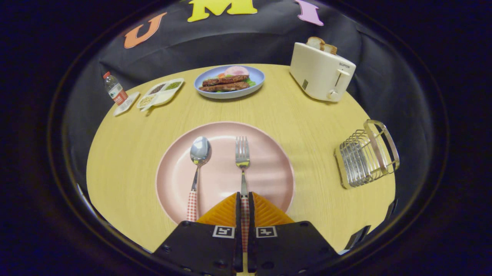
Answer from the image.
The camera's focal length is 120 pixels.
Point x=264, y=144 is 16 millimetres above the work surface.
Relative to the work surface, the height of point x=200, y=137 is 18 millimetres.
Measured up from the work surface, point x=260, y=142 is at 15 millimetres.
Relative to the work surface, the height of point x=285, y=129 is 0 millimetres.
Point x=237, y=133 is 15 millimetres above the work surface.
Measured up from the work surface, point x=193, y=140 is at 17 millimetres.
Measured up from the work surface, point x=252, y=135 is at 19 millimetres.
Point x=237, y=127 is 24 millimetres above the work surface.
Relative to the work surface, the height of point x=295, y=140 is 0 millimetres.
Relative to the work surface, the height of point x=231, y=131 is 17 millimetres.
